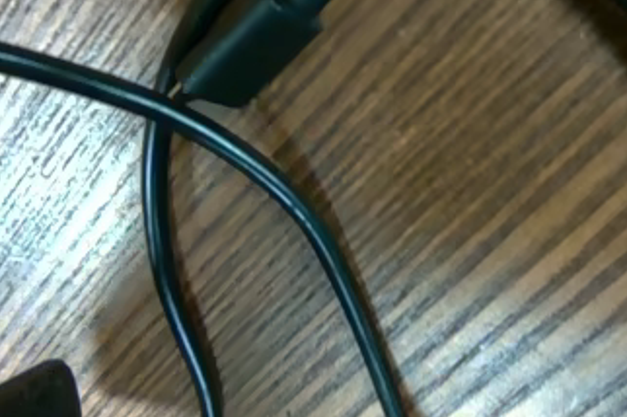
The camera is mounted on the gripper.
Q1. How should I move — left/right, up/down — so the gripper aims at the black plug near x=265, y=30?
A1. left by 0.6 inches and up by 2.1 inches

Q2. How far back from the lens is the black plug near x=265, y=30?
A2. 3.0 inches

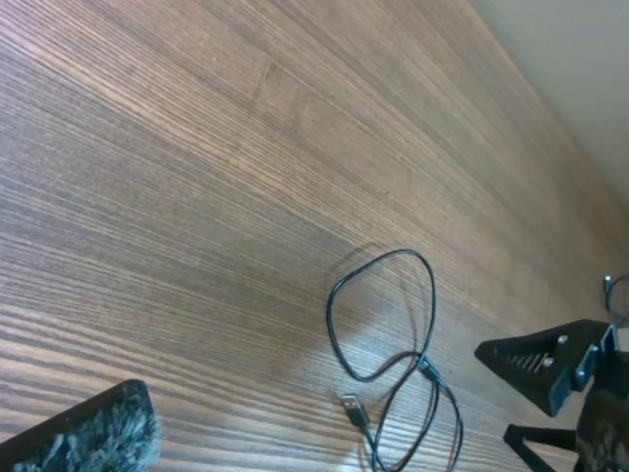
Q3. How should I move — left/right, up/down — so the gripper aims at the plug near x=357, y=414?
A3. left by 0.4 inches and down by 7.9 inches

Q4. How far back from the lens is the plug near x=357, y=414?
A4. 13.9 inches

